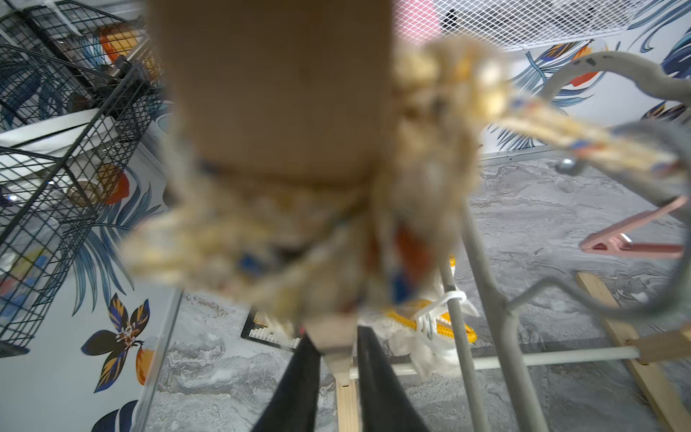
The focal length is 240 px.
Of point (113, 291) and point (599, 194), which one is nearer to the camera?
point (113, 291)

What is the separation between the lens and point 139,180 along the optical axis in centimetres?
49.0

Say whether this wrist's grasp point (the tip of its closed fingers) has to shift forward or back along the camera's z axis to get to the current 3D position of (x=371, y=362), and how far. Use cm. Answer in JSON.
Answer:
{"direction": "back", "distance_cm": 2.2}

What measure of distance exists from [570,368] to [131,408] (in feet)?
2.234

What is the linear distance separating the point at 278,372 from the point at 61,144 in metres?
0.388

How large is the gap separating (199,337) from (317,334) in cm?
49.6

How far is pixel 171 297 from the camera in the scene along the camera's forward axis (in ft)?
1.659

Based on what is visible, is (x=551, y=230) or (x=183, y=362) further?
(x=551, y=230)

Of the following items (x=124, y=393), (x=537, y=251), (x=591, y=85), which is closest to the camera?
(x=124, y=393)

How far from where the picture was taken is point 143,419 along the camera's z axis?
384mm

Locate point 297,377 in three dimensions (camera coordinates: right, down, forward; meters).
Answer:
(-0.012, 0.046, 0.068)

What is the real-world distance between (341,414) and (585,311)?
0.419 m

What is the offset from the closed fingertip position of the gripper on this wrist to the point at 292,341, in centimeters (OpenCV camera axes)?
(-8.2, 16.6, 31.2)

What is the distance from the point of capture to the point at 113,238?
422 millimetres

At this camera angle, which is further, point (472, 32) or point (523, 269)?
point (523, 269)

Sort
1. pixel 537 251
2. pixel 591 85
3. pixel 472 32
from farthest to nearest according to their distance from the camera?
pixel 591 85, pixel 537 251, pixel 472 32

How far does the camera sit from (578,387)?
343 millimetres

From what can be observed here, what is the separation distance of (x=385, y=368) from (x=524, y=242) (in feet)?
1.743

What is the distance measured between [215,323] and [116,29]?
0.466 m

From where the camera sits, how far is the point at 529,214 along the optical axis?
0.504 m

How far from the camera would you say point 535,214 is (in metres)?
0.502

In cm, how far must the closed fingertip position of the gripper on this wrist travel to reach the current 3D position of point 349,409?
35.5

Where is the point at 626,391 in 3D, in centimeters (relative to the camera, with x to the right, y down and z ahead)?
(39.6, 24.3, 33.6)

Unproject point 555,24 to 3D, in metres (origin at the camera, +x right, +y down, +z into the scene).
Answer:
(0.260, -0.203, 0.291)

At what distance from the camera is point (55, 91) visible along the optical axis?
14.09 inches

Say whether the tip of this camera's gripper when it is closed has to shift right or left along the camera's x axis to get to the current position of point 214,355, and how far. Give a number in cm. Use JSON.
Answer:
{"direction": "left", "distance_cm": 22.1}

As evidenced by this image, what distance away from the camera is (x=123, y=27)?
1.142ft
